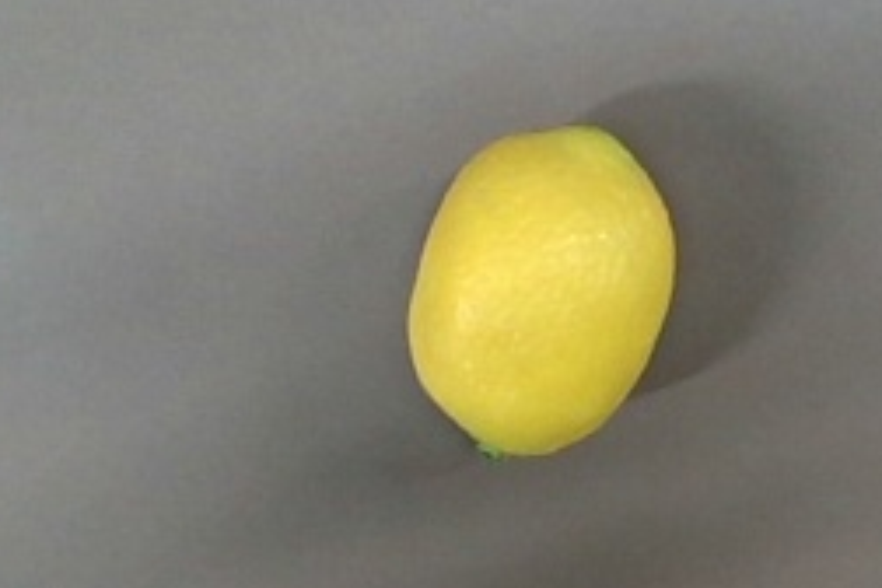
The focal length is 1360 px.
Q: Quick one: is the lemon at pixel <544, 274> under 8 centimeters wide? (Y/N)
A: Y.
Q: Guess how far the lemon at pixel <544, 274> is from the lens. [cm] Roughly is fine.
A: Approximately 32 centimeters.
